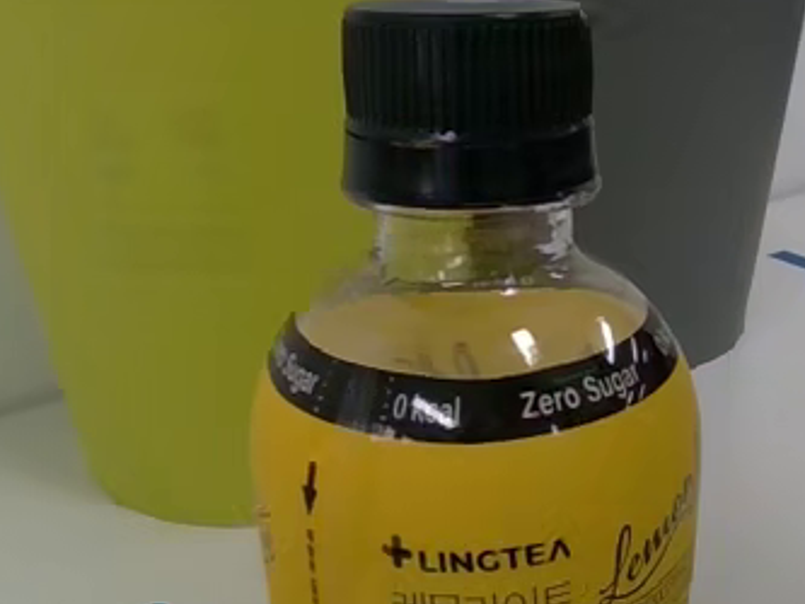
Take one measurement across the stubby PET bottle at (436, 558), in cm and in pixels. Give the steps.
True size ≈ 5.7 cm
Edges: (264, 558), (692, 558)
Apparent size = 692 - 264 = 428 px
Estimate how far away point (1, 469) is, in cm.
41.0
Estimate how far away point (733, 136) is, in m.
0.446
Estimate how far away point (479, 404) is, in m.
0.106
